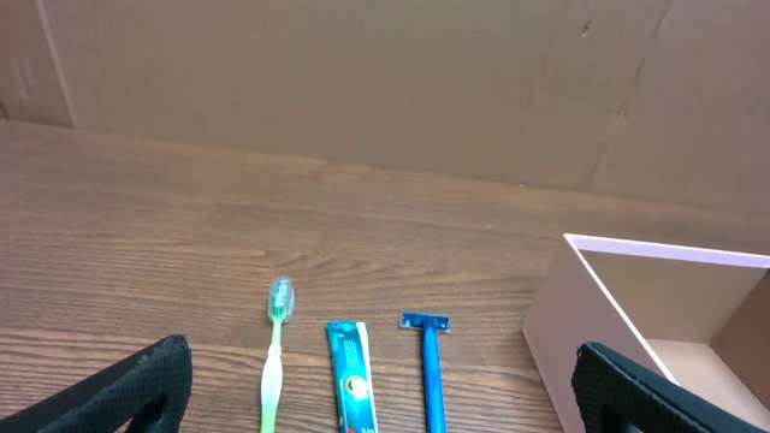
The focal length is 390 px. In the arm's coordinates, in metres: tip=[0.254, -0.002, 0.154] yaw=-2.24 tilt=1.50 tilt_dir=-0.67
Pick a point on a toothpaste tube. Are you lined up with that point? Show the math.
Toothpaste tube: at (349, 337)
Going straight down, the gripper lands: below the picture
Gap right in the picture ≈ -0.004 m
Gap up in the picture ≈ 0.149 m
Picture right, in the arm's axes = (cos(yaw), sin(yaw)) = (cos(-2.24), sin(-2.24)) = (-0.620, -0.784)
Picture up, in the arm's axes = (-sin(yaw), cos(yaw)) = (0.784, -0.620)
Move = gap right · picture right + gap up · picture up = -0.004 · (-0.620, -0.784) + 0.149 · (0.784, -0.620) = (0.119, -0.089) m
Goal = tip + move = (0.254, -0.002) + (0.119, -0.089) = (0.373, -0.091) m
Distance to move = √(0.119² + (-0.089)²) = 0.149 m
Lined up (within 0.02 m)? 0.149 ≥ 0.02, so no
